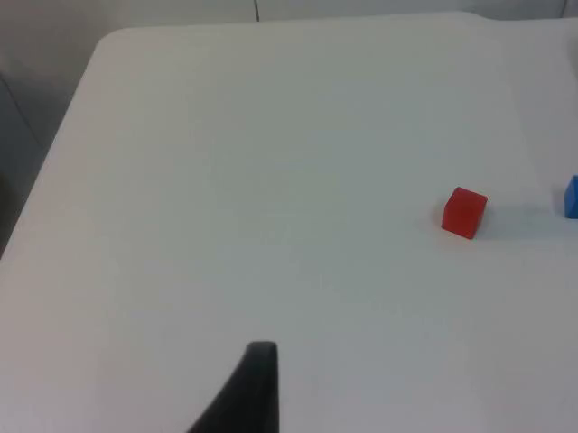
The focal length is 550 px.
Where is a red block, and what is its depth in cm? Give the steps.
Position in the image: (464, 207)
Edges: (455, 233), (471, 191)
Span in pixels = √((471 - 455)² + (233 - 191)²) = 45 px
Physical span ≈ 4.0 cm
Depth = focal length · physical span / span in pixels = 550 · 4.0 / 45 = 48.9 cm
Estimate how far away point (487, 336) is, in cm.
43.3
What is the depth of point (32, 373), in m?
0.439
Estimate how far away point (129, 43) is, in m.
0.739
